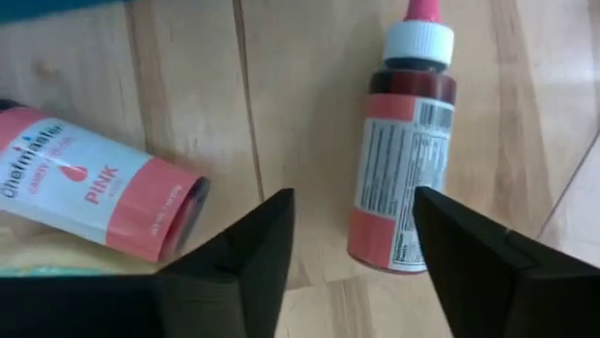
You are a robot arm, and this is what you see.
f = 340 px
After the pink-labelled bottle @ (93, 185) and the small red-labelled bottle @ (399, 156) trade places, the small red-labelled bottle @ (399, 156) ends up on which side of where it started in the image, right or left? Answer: Left.
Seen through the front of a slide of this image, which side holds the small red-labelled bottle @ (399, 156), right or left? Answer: Right.
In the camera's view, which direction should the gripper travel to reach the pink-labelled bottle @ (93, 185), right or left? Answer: Left.
